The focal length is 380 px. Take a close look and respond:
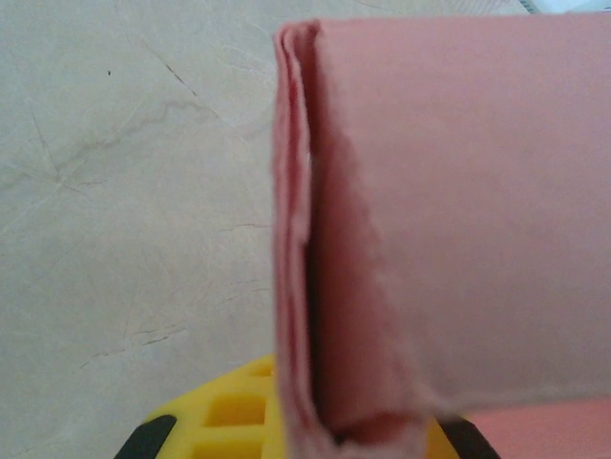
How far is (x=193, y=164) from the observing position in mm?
169

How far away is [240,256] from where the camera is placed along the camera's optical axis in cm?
17.9

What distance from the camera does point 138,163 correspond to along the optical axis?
0.153 metres

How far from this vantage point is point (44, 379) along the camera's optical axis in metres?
0.126

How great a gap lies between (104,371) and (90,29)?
13.2 centimetres

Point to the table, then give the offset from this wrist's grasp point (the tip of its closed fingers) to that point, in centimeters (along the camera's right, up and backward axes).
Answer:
(125,191), offset (-7.1, 5.1, -5.6)

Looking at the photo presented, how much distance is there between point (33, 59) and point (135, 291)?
0.092 metres

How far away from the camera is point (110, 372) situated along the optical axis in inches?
5.48

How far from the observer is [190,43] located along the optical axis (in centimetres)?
17.4

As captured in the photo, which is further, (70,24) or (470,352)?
(70,24)

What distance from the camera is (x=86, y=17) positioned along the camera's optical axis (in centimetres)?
14.6

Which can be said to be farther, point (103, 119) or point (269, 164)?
point (269, 164)

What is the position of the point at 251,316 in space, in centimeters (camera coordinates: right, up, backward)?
(-2.3, -4.1, -18.0)

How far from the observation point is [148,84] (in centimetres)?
15.9

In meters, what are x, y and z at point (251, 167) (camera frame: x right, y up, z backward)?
(-0.024, 0.032, -0.189)

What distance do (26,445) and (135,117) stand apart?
4.85 inches

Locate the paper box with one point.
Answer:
[458,211]

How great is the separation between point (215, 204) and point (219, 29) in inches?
3.47

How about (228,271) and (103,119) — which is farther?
(228,271)
